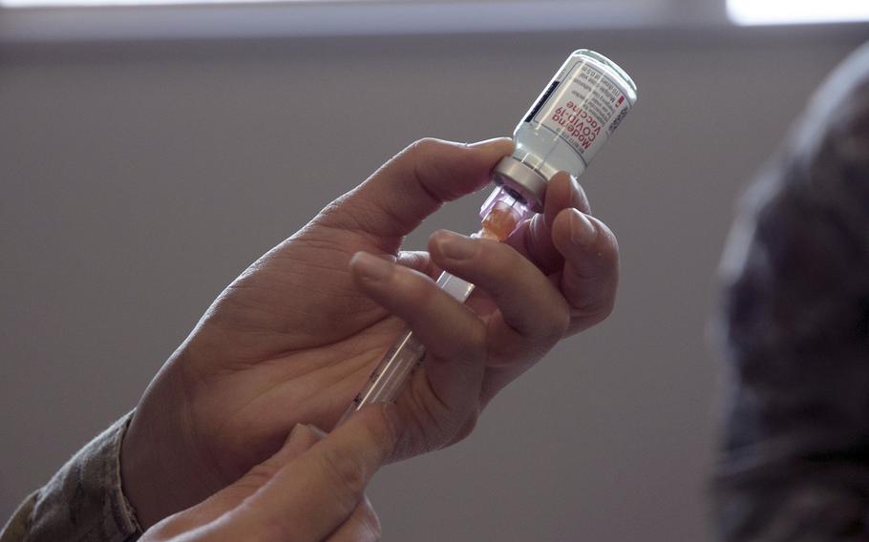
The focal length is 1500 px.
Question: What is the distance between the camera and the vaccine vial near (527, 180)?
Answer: 15.0 cm

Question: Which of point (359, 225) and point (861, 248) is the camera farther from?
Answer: point (359, 225)

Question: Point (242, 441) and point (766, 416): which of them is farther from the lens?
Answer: point (242, 441)

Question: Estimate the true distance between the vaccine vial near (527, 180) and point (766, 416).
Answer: 6.0 cm

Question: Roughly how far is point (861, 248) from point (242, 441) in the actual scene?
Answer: 9.6 cm

